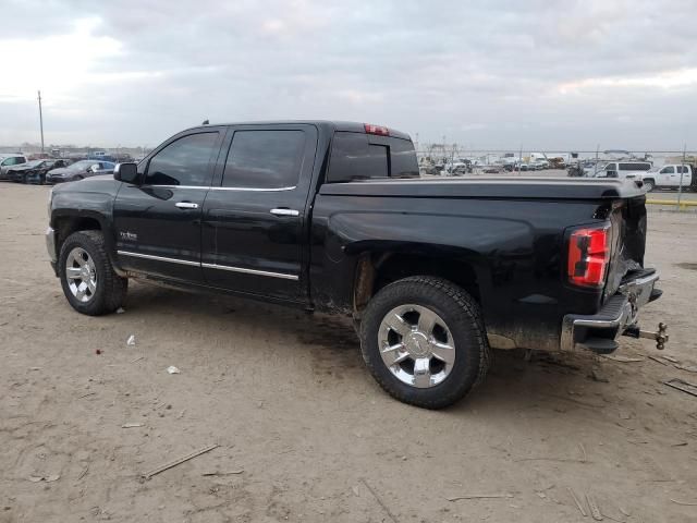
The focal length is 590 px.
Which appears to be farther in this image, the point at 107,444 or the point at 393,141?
the point at 393,141

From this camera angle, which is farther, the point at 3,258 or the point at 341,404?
the point at 3,258

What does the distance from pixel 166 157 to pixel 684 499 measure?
178 inches

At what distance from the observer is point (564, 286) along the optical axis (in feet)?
10.8

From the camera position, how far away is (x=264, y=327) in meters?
5.55

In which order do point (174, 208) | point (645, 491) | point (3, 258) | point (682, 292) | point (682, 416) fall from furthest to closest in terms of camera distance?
point (3, 258) → point (682, 292) → point (174, 208) → point (682, 416) → point (645, 491)

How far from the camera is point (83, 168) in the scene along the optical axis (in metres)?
29.9

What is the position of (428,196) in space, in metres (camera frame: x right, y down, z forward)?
(0.51, -0.41, 3.72)

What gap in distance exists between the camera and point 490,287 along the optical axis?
353 cm

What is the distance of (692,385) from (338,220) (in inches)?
112

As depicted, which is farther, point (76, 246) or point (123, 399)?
point (76, 246)

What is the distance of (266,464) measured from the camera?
3164 millimetres

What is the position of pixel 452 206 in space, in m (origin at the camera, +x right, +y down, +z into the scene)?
(0.64, -0.34, 3.63)

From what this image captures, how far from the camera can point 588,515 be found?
276 cm

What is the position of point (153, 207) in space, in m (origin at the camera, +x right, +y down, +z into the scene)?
(-1.70, -0.47, 5.11)

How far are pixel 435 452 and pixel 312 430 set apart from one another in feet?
2.46

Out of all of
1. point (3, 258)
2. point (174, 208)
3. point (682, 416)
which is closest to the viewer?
point (682, 416)

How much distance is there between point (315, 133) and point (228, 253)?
1.17 metres

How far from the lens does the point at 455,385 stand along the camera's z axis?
3.64 m

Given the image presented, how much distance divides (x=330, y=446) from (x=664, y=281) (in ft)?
19.4

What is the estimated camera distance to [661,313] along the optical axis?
602 centimetres

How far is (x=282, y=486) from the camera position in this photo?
2969mm

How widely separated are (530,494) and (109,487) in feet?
6.88
